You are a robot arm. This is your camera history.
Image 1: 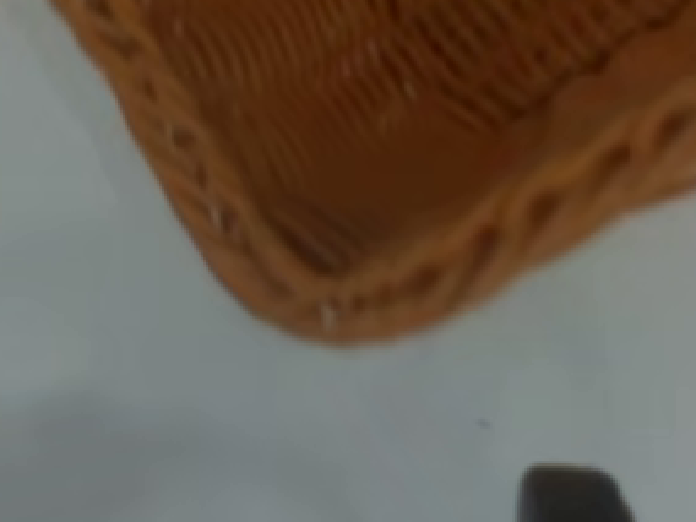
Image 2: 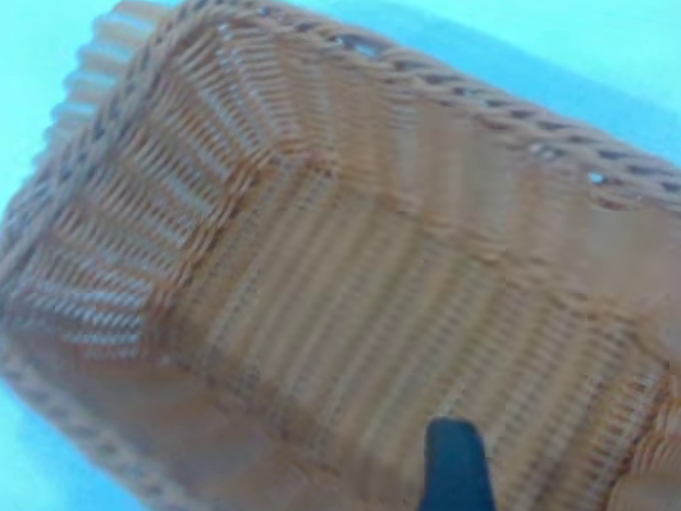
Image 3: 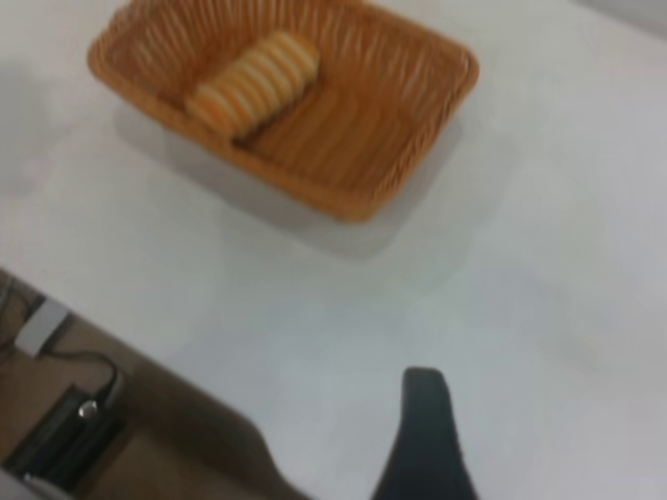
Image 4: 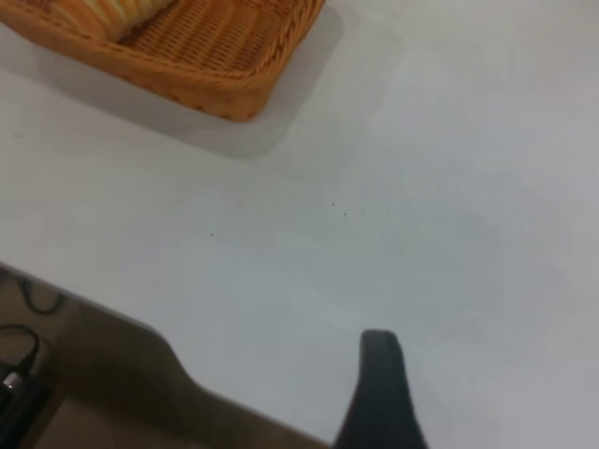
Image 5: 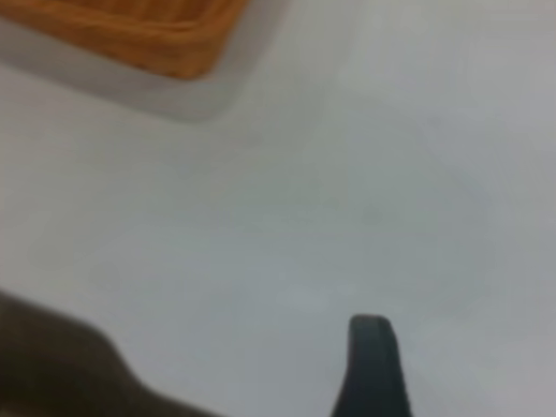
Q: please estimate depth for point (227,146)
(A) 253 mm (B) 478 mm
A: (B) 478 mm
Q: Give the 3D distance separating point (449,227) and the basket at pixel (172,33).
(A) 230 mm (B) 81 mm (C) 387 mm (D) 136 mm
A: (A) 230 mm
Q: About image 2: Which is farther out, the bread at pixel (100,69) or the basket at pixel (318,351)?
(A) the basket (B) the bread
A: (B) the bread
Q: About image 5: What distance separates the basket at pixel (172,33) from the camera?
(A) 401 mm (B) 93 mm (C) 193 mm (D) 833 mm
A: (A) 401 mm
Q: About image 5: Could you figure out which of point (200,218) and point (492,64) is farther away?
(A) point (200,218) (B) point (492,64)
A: (B) point (492,64)
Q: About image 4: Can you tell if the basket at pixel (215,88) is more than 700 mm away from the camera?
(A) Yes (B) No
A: (B) No
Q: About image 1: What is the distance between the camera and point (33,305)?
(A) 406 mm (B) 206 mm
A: (A) 406 mm
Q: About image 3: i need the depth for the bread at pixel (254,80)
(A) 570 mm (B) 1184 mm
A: (A) 570 mm
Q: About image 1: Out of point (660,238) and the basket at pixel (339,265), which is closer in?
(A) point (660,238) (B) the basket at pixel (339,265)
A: (B) the basket at pixel (339,265)
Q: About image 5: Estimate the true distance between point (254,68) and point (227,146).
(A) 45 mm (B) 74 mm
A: (B) 74 mm
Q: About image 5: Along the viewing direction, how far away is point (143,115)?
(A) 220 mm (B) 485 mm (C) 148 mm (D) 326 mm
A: (B) 485 mm
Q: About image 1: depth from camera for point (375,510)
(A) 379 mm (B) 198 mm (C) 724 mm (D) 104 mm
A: (A) 379 mm
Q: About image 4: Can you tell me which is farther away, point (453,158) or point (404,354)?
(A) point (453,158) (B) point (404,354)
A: (A) point (453,158)
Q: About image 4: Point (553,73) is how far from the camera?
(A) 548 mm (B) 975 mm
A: (A) 548 mm
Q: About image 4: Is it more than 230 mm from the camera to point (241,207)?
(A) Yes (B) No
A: (A) Yes
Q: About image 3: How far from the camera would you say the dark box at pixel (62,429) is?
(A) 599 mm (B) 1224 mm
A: (B) 1224 mm
